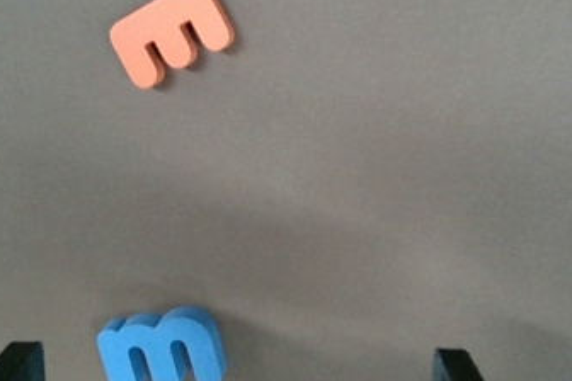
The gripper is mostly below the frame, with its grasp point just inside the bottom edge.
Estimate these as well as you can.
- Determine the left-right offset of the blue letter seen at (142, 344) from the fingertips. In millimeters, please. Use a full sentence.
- Compared with the fingertips, the blue letter seen at (142, 344) sits off to the side by 32 mm to the left.
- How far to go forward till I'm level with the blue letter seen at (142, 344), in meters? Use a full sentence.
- For the fingertips to be even with the blue letter seen at (142, 344), the arm must advance 0.036 m.
